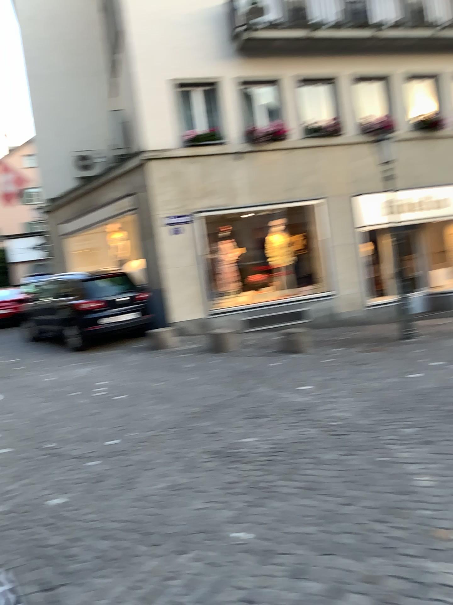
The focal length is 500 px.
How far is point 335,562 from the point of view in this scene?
2.42m

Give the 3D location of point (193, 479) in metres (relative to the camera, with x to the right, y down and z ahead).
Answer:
(-0.23, 1.30, 3.56)

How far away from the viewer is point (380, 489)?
3168mm

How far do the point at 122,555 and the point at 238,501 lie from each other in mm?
811

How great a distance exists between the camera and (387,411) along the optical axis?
15.5 feet

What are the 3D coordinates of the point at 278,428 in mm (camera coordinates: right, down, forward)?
(479, 1191, 4531)

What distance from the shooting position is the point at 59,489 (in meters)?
3.65

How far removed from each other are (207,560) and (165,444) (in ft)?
6.05

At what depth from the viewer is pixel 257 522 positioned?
2881mm

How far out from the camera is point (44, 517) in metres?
3.23

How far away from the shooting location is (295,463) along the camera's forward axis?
370cm

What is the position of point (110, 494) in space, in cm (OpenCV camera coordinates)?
(-79, 137, 346)

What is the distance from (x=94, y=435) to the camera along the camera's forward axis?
477cm

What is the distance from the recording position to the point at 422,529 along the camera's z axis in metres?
2.66
